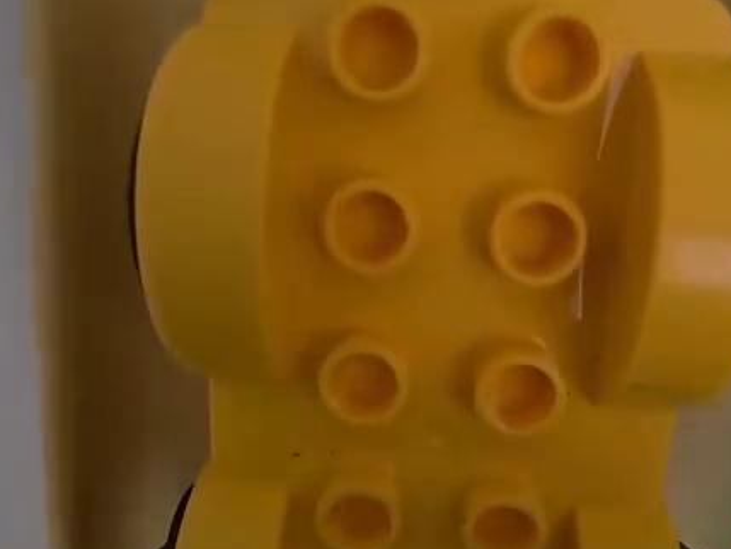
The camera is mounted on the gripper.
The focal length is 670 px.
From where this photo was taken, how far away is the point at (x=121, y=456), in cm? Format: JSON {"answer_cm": 10.4}
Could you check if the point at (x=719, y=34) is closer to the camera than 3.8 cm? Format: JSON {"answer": false}
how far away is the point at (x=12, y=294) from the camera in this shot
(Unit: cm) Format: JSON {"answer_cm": 10.0}
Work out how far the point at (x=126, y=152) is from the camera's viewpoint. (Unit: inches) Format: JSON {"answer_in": 3.7}
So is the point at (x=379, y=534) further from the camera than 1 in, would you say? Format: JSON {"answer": true}
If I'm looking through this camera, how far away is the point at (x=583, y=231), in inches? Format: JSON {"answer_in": 2.5}
